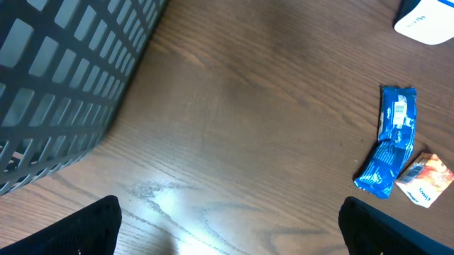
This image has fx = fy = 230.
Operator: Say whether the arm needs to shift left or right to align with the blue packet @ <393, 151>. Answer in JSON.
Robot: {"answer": "right"}
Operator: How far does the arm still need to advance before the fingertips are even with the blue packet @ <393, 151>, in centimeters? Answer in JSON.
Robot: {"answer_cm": 24.6}
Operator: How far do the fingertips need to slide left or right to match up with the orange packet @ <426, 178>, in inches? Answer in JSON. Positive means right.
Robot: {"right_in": 12.5}
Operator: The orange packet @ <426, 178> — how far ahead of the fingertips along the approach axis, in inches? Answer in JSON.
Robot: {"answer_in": 8.7}
